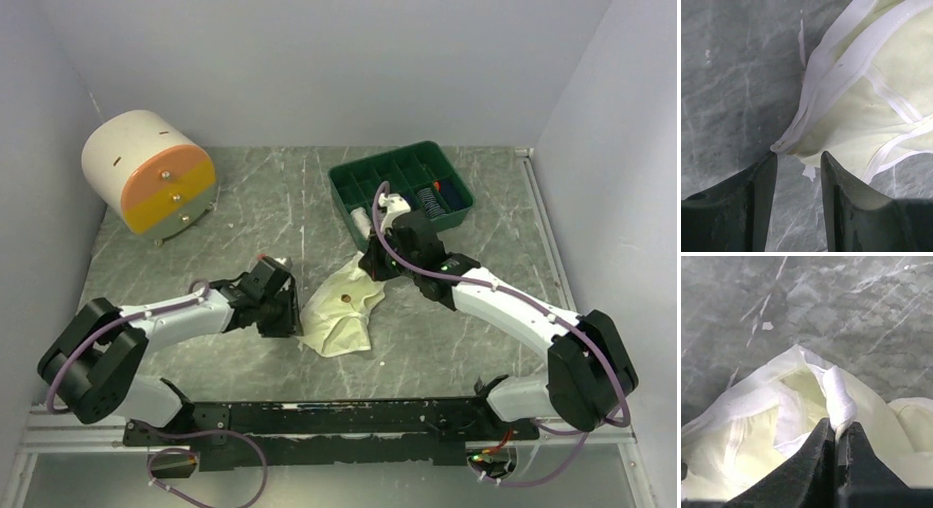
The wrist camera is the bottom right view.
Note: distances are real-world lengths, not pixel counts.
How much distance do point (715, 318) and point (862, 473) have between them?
0.252 metres

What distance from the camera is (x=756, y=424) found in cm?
29.0

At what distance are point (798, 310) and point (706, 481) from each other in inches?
5.32

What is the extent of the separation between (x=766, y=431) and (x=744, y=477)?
1.36 inches

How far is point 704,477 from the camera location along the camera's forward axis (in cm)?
30.7

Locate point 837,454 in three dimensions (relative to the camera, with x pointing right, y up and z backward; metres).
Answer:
(0.008, -0.019, -0.113)

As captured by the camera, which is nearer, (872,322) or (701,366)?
(872,322)

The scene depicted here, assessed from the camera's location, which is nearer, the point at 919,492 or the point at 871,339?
the point at 919,492

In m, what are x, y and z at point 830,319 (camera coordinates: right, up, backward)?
(0.016, 0.042, -0.284)

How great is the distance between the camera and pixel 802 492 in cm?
8.5

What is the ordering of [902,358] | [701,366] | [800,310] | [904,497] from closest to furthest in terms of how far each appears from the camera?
[904,497] < [902,358] < [800,310] < [701,366]

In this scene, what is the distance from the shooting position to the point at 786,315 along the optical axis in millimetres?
299

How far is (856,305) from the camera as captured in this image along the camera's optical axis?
0.277 meters

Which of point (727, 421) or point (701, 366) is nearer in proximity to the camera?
point (727, 421)

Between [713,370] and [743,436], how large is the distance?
0.199 feet

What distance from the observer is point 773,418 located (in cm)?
28.7

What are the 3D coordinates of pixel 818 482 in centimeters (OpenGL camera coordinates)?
(0.3, -2.2, -9.4)

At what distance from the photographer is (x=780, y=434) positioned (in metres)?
0.281

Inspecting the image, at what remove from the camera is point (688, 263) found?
0.337m

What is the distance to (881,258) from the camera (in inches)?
10.65

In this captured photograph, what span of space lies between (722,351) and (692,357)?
0.027 metres

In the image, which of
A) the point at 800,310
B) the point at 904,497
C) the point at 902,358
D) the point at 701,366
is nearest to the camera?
the point at 904,497
